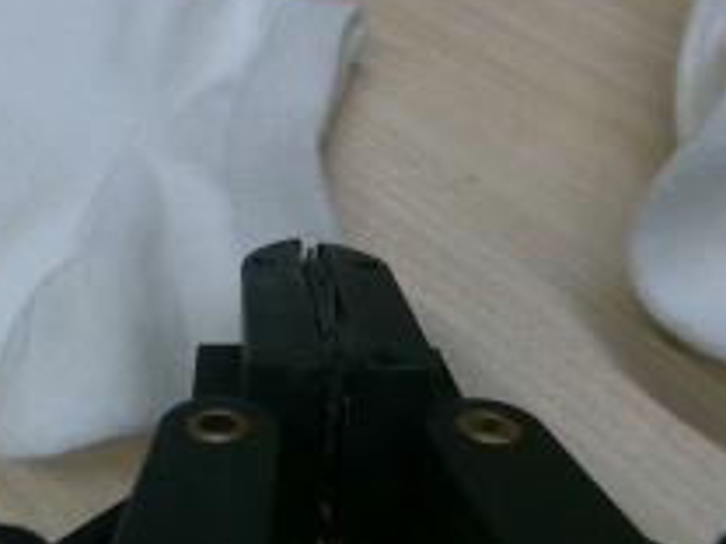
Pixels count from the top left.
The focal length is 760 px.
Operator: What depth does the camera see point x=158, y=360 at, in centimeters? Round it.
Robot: Roughly 10 cm from the viewpoint.
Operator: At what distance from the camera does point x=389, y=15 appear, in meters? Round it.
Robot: Its depth is about 0.15 m.
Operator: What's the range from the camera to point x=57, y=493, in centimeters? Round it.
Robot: The camera is 10 cm from point x=57, y=493.
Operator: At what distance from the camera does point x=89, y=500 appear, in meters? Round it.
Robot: It's about 0.10 m away.
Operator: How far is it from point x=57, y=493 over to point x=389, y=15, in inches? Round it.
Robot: Roughly 4 in in a straight line.
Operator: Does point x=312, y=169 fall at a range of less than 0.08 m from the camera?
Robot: no
